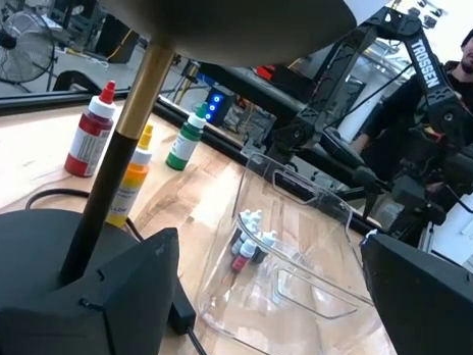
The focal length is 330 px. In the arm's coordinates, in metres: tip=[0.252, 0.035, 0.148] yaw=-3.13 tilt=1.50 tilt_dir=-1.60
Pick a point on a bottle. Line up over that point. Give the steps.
Bottle: pixel (95, 122)
Spot straight below the gripper: below the image
Error right in the image ≈ -0.151 m
Error up in the image ≈ 0.294 m
Image right, in the arm's axes = (cos(yaw), sin(yaw)) = (cos(-3.13), sin(-3.13)) = (-1.000, -0.012)
Image up, in the arm's axes = (-sin(yaw), cos(yaw)) = (0.012, -1.000)
Move = error right × image right + error up × image up = -0.151 × (-1.000, -0.012) + 0.294 × (0.012, -1.000) = (0.155, -0.292) m
New position = tip + move = (0.252, 0.035) + (0.155, -0.292) = (0.407, -0.257) m
Length of the move = √(0.155² + (-0.292)²) = 0.331 m
Lined up before the move (within 0.02 m)? 0.331 ≥ 0.02, so no
